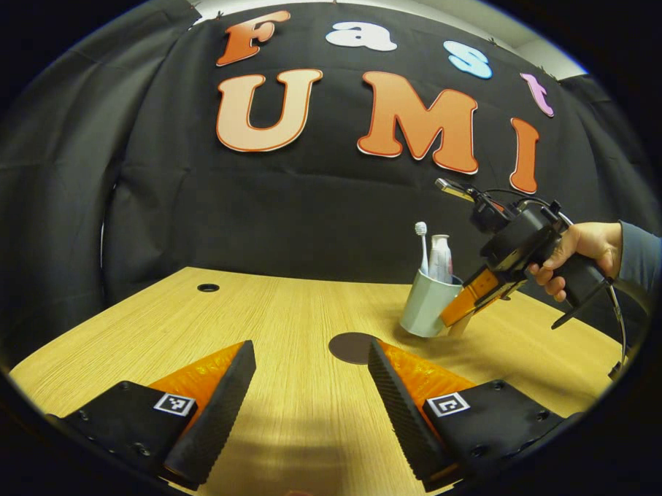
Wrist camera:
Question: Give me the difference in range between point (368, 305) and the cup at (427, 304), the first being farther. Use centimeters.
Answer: 20 cm.

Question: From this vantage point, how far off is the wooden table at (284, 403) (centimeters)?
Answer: 21 cm.

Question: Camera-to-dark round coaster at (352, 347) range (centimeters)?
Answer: 35 cm.

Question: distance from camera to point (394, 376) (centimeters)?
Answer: 10 cm.

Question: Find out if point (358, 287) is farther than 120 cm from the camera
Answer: No.

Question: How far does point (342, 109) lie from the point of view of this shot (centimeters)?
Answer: 52 cm.

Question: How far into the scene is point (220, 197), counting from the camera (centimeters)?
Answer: 58 cm.

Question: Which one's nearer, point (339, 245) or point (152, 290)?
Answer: Point (152, 290).

